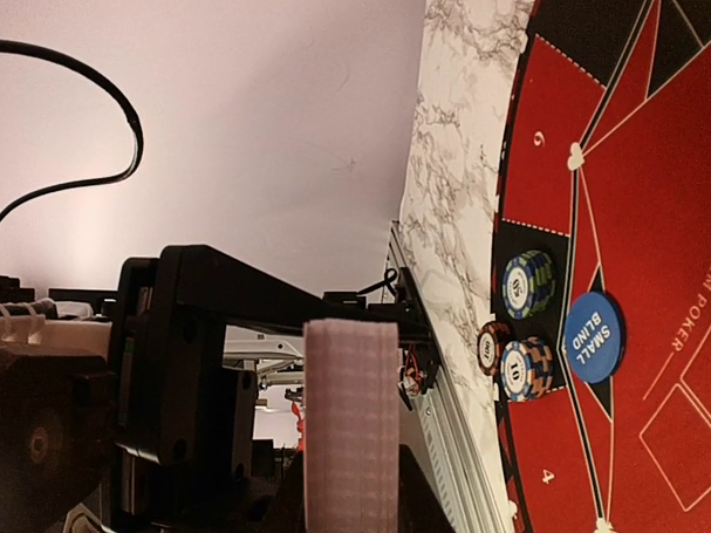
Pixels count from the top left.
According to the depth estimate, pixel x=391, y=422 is 7 centimetres from the camera.
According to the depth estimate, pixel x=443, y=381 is 43 centimetres from the camera.
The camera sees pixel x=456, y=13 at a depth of 37 centimetres.
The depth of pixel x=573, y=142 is 21 centimetres.
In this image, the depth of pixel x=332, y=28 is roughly 51 centimetres.
